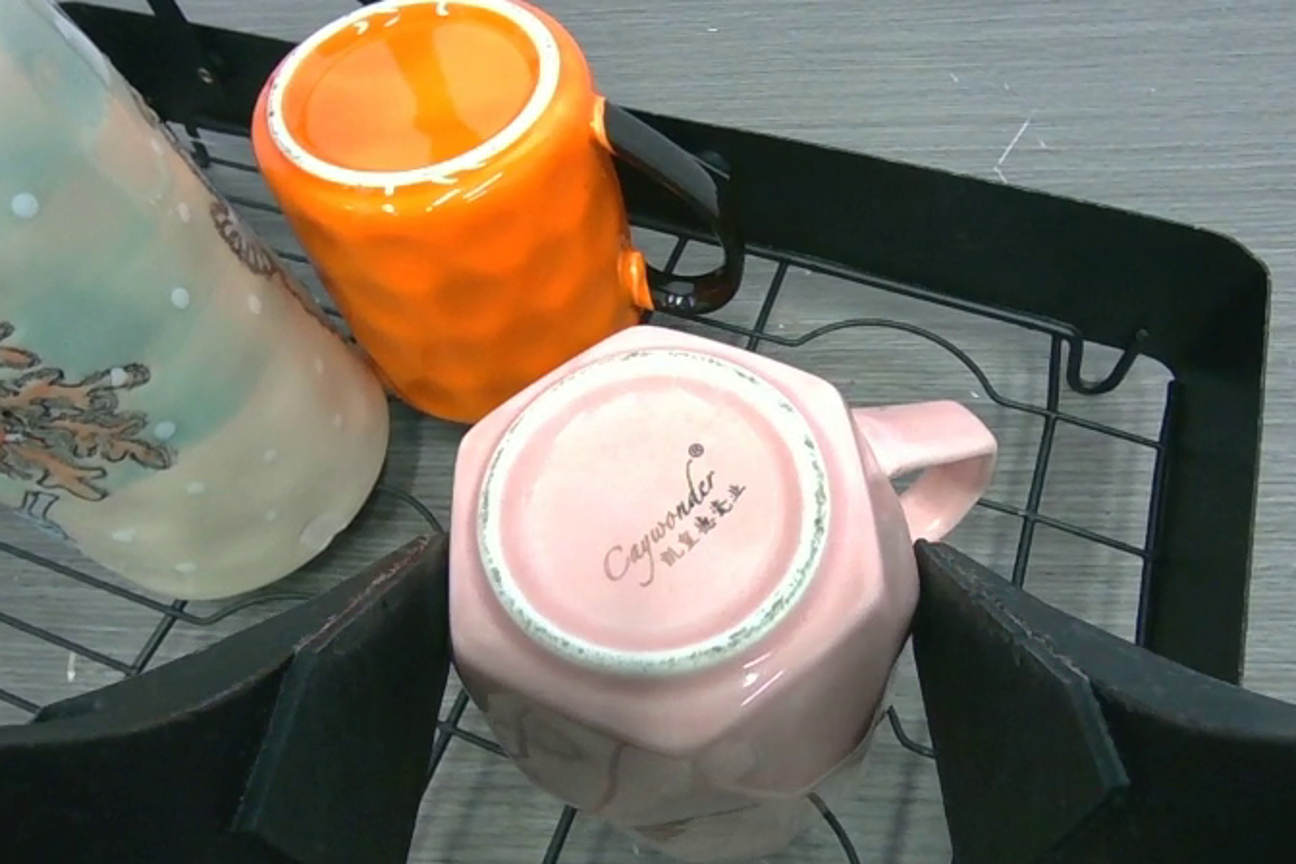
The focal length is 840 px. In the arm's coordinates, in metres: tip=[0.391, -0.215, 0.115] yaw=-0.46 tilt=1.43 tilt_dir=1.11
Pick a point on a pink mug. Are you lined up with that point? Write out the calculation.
Pink mug: pixel (685, 529)
Where the gripper would land, going straight down: (680, 567)
Gap right in the picture ≈ 0.003 m
Gap up in the picture ≈ -0.012 m (measured in the arm's xy plane; from this camera angle, the point appears above the landing spot)
Picture right, in the arm's axes = (cos(yaw), sin(yaw)) = (cos(-0.46), sin(-0.46)) = (0.896, -0.444)
Picture up, in the arm's axes = (-sin(yaw), cos(yaw)) = (0.444, 0.896)
Move = gap right × picture right + gap up × picture up = 0.003 × (0.896, -0.444) + (-0.012) × (0.444, 0.896) = (-0.003, -0.012) m
Goal = tip + move = (0.391, -0.215) + (-0.003, -0.012) = (0.388, -0.227) m
Length of the move = √((-0.003)² + (-0.012)²) = 0.012 m
Lined up (within 0.02 m)? 0.012 < 0.02, so yes
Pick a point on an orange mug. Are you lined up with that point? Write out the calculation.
Orange mug: pixel (440, 134)
Where the gripper would land, going straight down: (680, 567)
Gap right in the picture ≈ -0.056 m
Gap up in the picture ≈ 0.101 m
Picture right, in the arm's axes = (cos(yaw), sin(yaw)) = (cos(-0.46), sin(-0.46)) = (0.896, -0.444)
Picture up, in the arm's axes = (-sin(yaw), cos(yaw)) = (0.444, 0.896)
Move = gap right × picture right + gap up × picture up = -0.056 × (0.896, -0.444) + 0.101 × (0.444, 0.896) = (-0.005, 0.115) m
Goal = tip + move = (0.391, -0.215) + (-0.005, 0.115) = (0.386, -0.100) m
Length of the move = √((-0.005)² + 0.115²) = 0.115 m
Lined up (within 0.02 m)? 0.115 ≥ 0.02, so no
